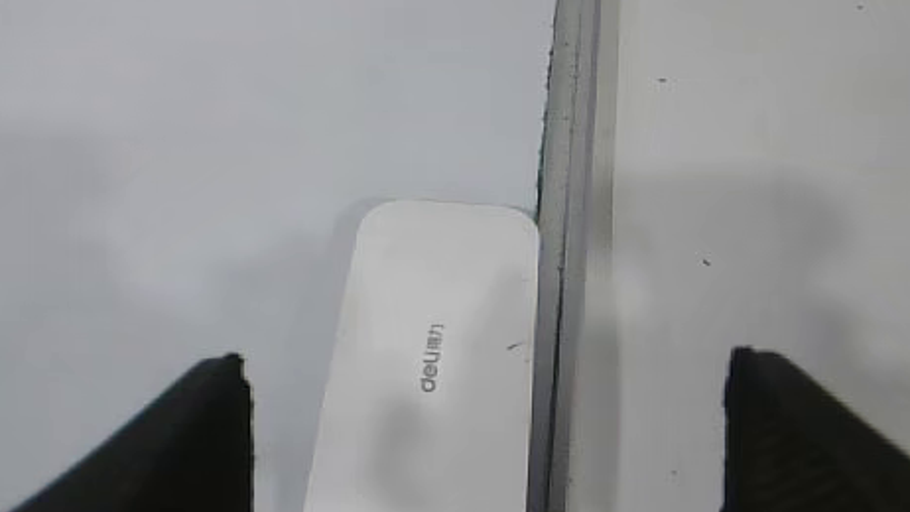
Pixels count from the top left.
The side of the gripper that the eraser is on is the left.
With the gripper as reference, the blackboard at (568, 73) sits to the right.
Looking through the camera, the eraser is about 273 mm away.
Aiming the end effector at the eraser requires, in the camera image, a move down.
